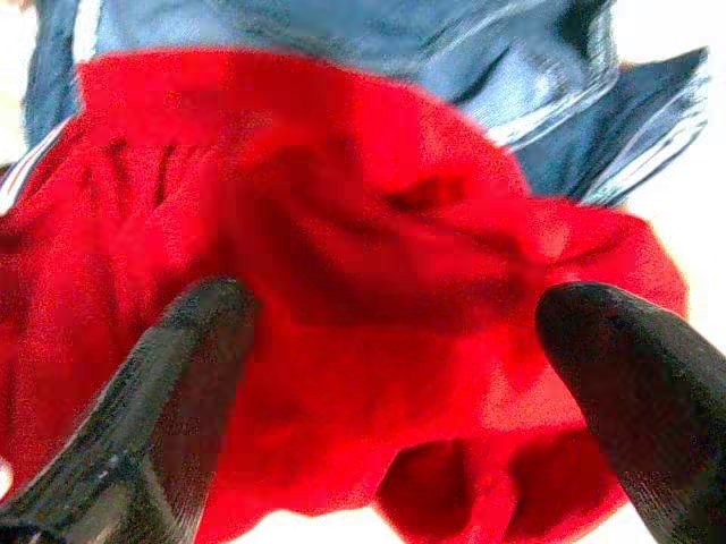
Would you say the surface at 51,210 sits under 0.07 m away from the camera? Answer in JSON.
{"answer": false}
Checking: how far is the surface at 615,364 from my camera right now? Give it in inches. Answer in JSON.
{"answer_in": 3.0}
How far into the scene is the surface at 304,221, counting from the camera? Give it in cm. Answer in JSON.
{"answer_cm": 12.7}
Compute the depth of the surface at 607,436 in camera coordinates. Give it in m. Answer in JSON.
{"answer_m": 0.081}
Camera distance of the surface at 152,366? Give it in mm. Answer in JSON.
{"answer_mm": 64}
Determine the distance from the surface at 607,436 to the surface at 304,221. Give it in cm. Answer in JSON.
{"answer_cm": 8.6}
